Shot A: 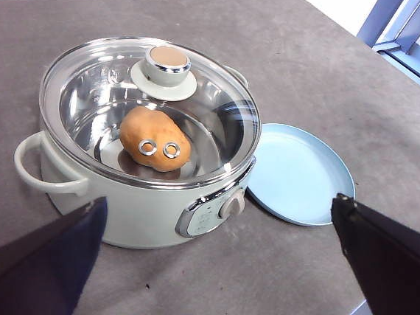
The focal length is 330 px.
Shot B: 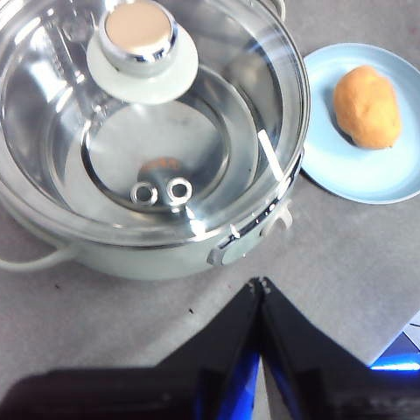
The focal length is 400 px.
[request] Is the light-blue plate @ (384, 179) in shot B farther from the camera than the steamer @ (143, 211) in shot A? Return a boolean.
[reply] true
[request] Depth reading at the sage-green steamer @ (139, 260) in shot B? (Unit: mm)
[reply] 282
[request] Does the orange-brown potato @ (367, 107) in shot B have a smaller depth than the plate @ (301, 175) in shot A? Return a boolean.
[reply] true
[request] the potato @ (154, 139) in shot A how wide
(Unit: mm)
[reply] 92
